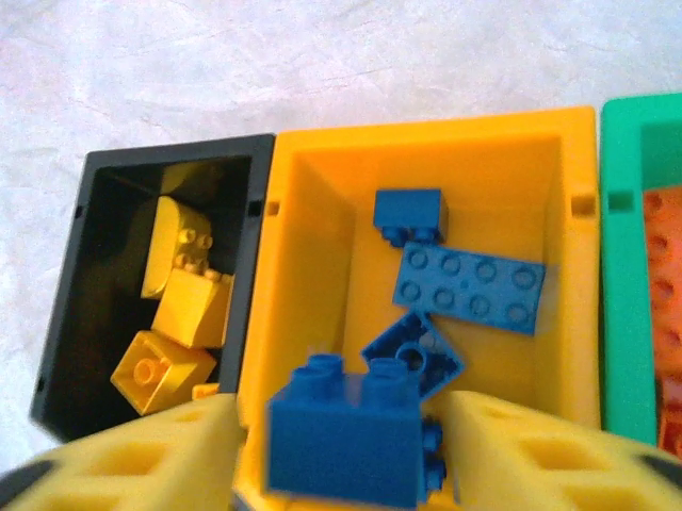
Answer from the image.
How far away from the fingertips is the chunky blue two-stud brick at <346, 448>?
0.008 meters
